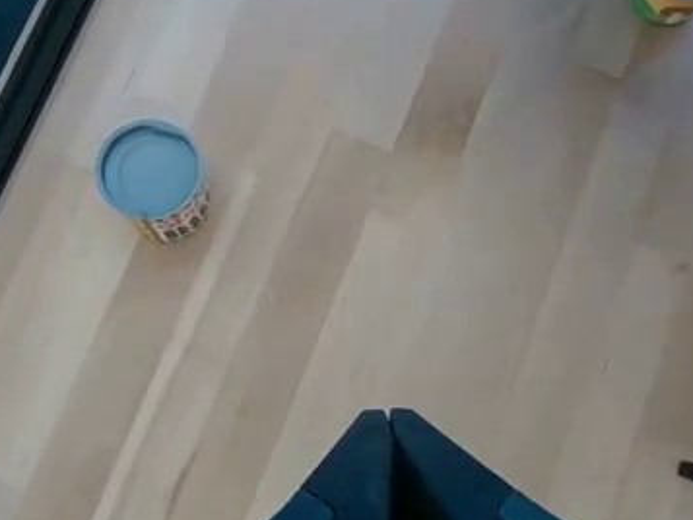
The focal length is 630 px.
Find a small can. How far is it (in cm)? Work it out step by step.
Pixel: (148, 171)
Endpoints: (126, 125), (182, 238)
Size in pixels = sqrt((182 - 126)^2 + (238 - 125)^2) = 126 px
True size: about 7.9 cm
Depth = focal length * true size / size in pixels = 630 * 7.9 / 126 = 39.5 cm
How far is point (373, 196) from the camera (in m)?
0.45
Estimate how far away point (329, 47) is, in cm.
46.4
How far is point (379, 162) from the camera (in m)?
0.46
